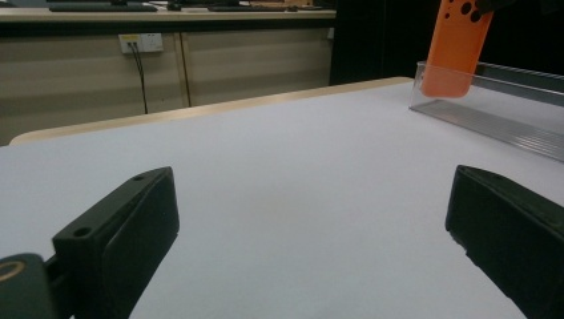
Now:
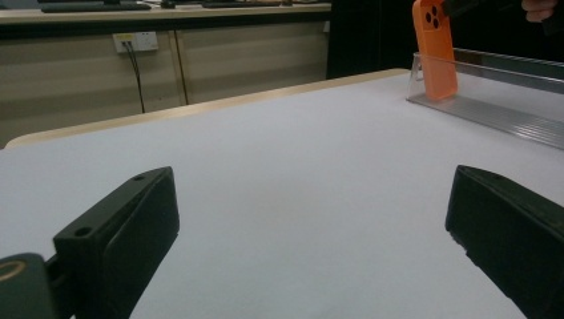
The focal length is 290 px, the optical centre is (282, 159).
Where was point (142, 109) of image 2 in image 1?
[145, 110]
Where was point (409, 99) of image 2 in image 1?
[411, 107]
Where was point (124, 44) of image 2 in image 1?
[129, 45]
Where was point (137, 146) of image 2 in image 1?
[141, 146]
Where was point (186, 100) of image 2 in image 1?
[189, 102]
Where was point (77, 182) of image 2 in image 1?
[80, 180]
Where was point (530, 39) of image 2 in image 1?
[532, 51]
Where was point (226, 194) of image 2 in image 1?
[229, 197]
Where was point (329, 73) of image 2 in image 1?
[332, 80]
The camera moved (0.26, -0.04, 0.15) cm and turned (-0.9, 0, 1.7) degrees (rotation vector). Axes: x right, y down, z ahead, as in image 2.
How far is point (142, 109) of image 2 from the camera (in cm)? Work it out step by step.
In image 1: (145, 110)
Lens distortion: small
Without the rotation = (145, 110) rotated by (0.9, 0, -1.7) degrees = (143, 109)
Shift in x = 143 - 142 = 1 px, too small to triangulate
Depth: about 139.4 cm
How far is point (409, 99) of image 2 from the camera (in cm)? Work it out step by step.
In image 1: (411, 107)
Lens distortion: small
Without the rotation = (411, 107) rotated by (0.9, 0, -1.7) degrees = (410, 98)
Shift in x = 410 - 409 = 1 px, too small to triangulate
Depth: about 46.2 cm
